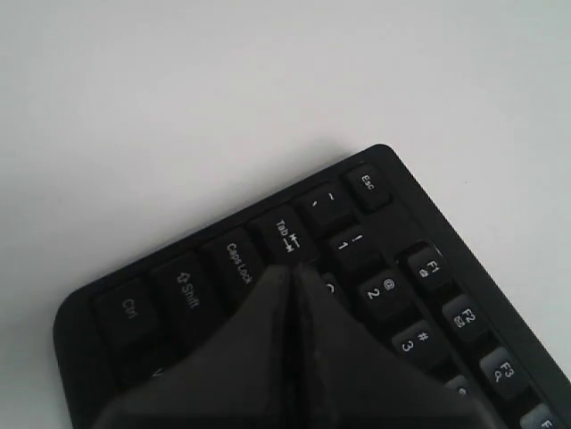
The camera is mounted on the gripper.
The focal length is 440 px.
### What's the camera depth reading for pixel [430, 47] (inches)?
9.1

### 10 in — is pixel [220, 106] closer than that to the camera? (Y/N)
Y

### Which is nearer in depth, pixel [66, 155] or pixel [186, 21]?
pixel [66, 155]

### Where along the depth axis is pixel [503, 353], counting from the camera (inches)?
5.6

### For this image, determine the depth of pixel [492, 131]. (in inches)
8.3

### Report the depth value at pixel [330, 109]. (in inches)
8.2

